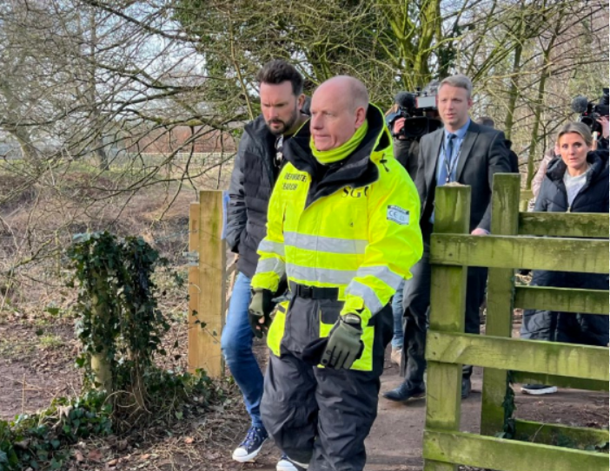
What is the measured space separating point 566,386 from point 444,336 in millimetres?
1413

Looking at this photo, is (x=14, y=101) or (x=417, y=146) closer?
(x=417, y=146)

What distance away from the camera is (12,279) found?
283 inches

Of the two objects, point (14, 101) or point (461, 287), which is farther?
point (14, 101)

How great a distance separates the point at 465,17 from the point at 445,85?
554 cm

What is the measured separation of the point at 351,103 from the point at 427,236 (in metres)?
1.87

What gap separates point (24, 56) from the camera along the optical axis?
8.03 m

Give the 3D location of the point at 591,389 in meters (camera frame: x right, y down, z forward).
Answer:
(1.62, 0.87, 3.63)

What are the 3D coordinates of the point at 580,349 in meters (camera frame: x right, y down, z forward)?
(1.07, 0.45, 2.50)

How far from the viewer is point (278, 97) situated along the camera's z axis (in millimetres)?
3199

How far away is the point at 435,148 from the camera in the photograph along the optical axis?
4.28 metres

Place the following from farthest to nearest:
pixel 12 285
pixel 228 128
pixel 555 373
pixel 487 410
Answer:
1. pixel 228 128
2. pixel 12 285
3. pixel 487 410
4. pixel 555 373

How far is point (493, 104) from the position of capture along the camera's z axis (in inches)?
350

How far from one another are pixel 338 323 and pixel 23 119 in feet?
23.3

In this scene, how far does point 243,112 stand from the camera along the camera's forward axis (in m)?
9.32

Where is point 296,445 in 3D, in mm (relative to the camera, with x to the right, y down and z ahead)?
(-35, 901, 2742)

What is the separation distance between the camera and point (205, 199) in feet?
15.5

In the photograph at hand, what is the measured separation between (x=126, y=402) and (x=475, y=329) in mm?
2264

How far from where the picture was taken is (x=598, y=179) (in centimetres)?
463

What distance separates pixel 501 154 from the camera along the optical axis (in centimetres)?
408

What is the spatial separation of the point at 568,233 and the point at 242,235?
180 centimetres

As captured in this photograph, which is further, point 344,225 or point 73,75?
point 73,75

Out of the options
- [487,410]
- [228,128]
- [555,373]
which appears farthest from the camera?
[228,128]
